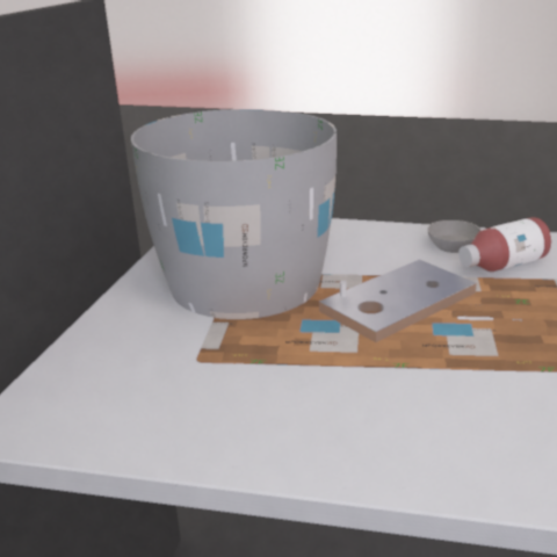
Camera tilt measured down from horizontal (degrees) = 26
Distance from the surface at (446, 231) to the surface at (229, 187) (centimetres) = 44.2
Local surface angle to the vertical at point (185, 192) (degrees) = 3
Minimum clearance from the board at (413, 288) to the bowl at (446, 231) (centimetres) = 6.1
